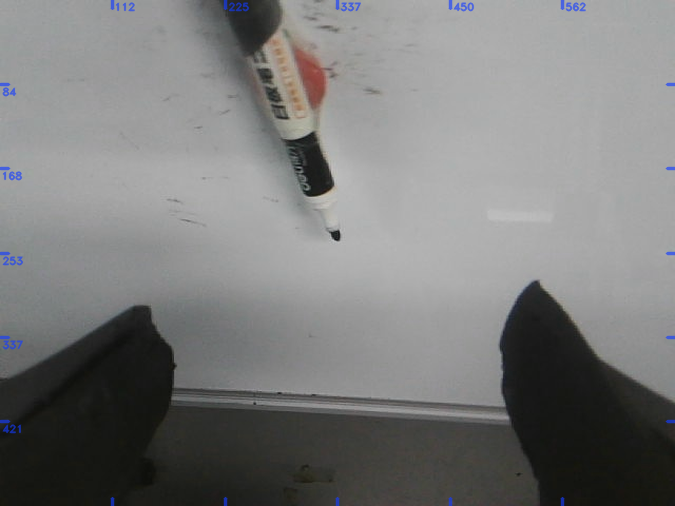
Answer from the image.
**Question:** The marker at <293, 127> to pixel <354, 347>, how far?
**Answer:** Approximately 6.2 inches

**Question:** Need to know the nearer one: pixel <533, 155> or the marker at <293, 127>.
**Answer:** The marker at <293, 127>

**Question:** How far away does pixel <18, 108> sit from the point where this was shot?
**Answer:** Approximately 8.9 inches

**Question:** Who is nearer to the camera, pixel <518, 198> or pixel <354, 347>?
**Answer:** Pixel <518, 198>

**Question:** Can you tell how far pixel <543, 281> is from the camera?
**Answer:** Approximately 10.9 inches

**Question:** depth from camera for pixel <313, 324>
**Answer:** Approximately 11.8 inches

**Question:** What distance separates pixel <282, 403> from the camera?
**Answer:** Approximately 13.4 inches

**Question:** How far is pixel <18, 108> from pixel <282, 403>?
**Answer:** Approximately 8.9 inches

